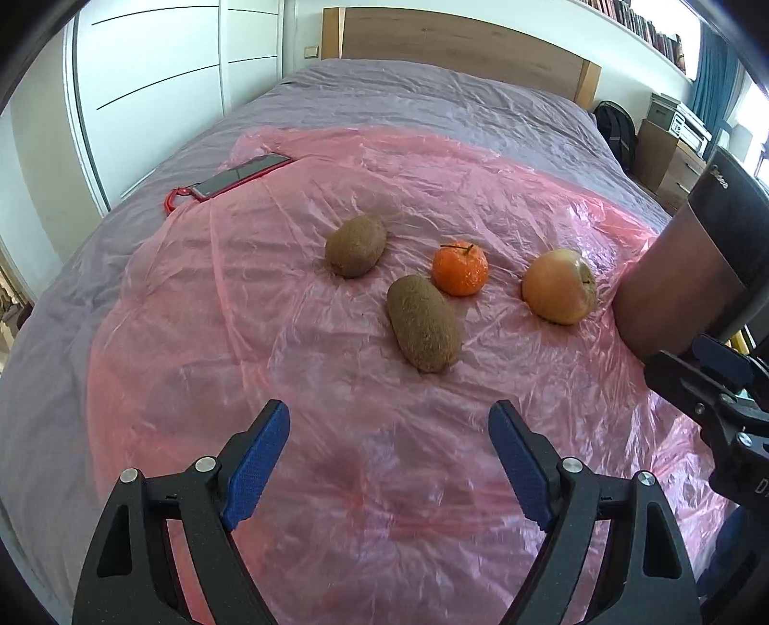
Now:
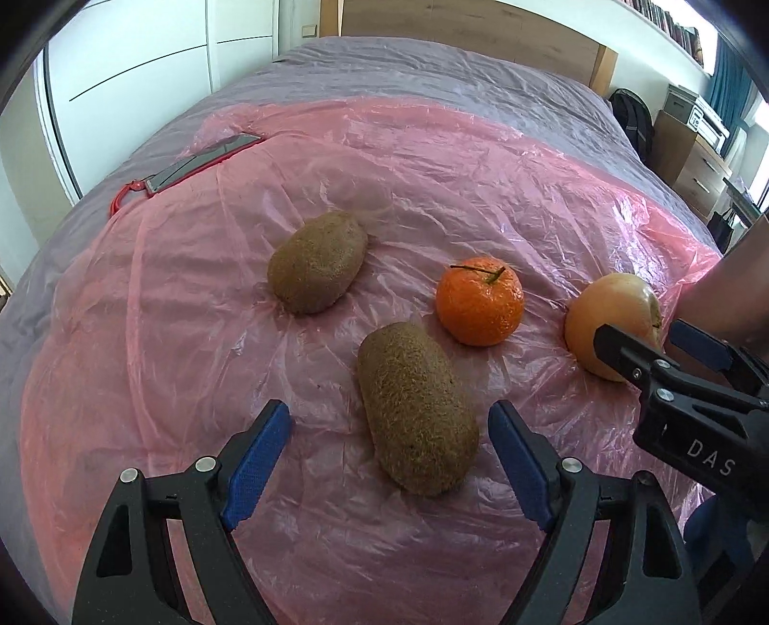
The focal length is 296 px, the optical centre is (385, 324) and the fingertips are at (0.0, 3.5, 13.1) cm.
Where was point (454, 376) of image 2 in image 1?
[444, 301]
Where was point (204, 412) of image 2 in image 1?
[287, 332]
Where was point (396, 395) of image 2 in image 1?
[413, 307]
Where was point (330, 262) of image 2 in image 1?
[368, 244]
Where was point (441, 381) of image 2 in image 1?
[438, 302]
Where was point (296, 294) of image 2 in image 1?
[347, 262]
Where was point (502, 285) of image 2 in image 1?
[472, 256]
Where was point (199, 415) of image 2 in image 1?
[284, 334]
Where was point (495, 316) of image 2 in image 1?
[469, 274]
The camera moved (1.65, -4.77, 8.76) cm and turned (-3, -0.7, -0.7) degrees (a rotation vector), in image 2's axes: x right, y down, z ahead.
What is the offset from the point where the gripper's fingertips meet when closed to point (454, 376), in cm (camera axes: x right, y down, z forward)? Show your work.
In image 1: (444, 301)
Lens distortion: small
Corrected for the turn = (444, 301) rotated by (3, 0.7, 0.7) degrees = (448, 286)
Parallax in y = 286 − 376 = -90 px
Pixels from centre = 286 − 324 = -38 px
Depth = (focal length × move down − pixels from centre × move ahead) ÷ parallax = (296 × (-4.77) − (-38) × 8.76) ÷ (-90) = (-1411.92 − (-332.88)) ÷ (-90) = -1079.04 ÷ (-90) = 12.0 cm
Right of the camera = (x − centre x) × depth ÷ focal length = (454 − 385) × 12.0 ÷ 296 = 2.8 cm
Down from the camera = (y − centre y) × depth ÷ focal length = (376 − 324) × 12.0 ÷ 296 = 2.1 cm
Offset = (right, down, depth) − fingertips = (2.8, 2.1, 12.0) − (0.0, 3.5, 13.1) = (2.8, -1.4, -1.1) cm
Between the fingers? maybe
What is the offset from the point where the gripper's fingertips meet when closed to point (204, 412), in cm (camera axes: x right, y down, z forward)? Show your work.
In image 1: (287, 332)
Lens distortion: too large to triangulate
Depth ≈ 11.2 cm
Right of the camera ≈ -8.3 cm
Down from the camera ≈ 4.0 cm
Offset = (right, down, depth) − fingertips = (-8.3, 4.0, 11.2) − (0.0, 3.5, 13.1) = (-8.3, 0.5, -1.9) cm
Between the fingers? no
